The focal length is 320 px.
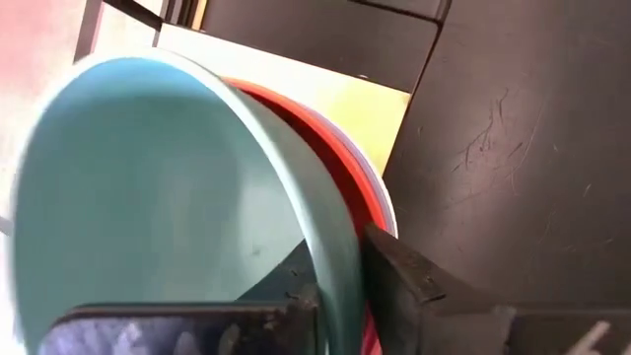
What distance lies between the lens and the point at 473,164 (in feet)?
0.83

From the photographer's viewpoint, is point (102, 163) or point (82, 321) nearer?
point (82, 321)

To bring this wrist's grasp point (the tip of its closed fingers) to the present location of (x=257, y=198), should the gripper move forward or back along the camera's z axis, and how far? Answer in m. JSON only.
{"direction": "forward", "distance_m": 0.048}

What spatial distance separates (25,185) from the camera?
126 millimetres

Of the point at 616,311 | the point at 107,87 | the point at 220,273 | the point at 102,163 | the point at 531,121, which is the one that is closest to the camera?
the point at 616,311

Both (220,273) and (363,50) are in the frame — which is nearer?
(220,273)

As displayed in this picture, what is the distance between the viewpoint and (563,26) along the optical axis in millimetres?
227

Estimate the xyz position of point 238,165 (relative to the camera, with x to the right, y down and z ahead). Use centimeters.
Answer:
(-3.9, -0.8, 15.5)

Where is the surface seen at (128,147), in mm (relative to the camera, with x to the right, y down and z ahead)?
(-85, -15, 142)

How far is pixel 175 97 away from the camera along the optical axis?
127 mm

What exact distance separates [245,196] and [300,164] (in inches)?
3.32

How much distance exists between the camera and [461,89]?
9.76 inches

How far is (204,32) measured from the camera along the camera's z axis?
0.953ft

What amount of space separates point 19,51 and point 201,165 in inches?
72.31

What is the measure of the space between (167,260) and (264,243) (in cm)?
5.1

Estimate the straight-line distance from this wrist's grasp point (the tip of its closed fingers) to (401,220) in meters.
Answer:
0.17

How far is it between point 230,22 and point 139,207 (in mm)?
203

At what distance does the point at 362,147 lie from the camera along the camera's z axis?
0.22 m

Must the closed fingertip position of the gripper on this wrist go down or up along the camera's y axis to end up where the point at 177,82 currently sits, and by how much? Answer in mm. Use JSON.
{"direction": "up", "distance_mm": 55}

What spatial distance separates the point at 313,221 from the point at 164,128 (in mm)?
101

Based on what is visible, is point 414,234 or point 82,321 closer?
point 82,321

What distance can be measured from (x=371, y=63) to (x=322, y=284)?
0.23 metres

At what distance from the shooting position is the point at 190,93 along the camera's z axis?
123 millimetres

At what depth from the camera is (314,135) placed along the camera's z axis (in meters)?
0.12

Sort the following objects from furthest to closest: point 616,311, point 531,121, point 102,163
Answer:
point 531,121 > point 102,163 > point 616,311

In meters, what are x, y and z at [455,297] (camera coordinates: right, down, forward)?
(0.025, 0.022, 0.059)

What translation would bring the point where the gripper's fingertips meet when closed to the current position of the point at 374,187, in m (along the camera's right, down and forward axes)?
(0.012, -0.016, 0.018)
